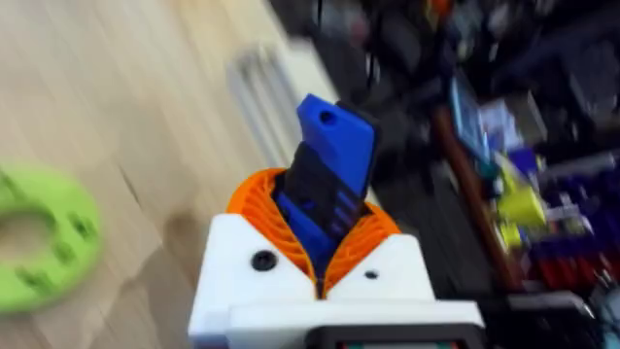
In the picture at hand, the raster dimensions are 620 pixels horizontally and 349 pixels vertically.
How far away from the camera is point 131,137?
0.296 meters

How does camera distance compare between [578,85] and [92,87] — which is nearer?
[92,87]

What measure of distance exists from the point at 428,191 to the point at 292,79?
261.1 cm

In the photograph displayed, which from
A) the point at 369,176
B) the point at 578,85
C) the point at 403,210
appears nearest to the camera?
the point at 369,176

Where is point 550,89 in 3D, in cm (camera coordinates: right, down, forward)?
(205.4, -72.4, 299.9)

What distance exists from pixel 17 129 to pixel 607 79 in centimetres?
366.8

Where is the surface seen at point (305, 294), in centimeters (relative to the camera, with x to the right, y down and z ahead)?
(-0.2, 4.2, 12.7)

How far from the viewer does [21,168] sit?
218 millimetres

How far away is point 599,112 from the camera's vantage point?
9.361ft

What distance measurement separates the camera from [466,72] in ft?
10.771

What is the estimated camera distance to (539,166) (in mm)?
1776

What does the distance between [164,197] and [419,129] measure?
3056 millimetres

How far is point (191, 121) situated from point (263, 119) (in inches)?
3.42

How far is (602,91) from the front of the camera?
2809mm

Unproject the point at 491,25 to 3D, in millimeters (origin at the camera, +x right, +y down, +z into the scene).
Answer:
(1705, -1401, 3302)

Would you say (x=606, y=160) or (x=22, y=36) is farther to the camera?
(x=606, y=160)

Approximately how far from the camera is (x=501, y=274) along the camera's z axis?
1.233m

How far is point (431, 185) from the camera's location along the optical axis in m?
2.920

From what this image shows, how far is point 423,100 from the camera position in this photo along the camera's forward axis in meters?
3.016

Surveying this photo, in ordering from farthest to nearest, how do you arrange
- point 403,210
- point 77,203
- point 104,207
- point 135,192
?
point 403,210 → point 135,192 → point 104,207 → point 77,203

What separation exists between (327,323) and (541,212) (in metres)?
1.410

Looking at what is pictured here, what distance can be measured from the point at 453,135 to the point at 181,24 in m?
1.130

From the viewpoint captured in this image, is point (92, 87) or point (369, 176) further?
point (92, 87)
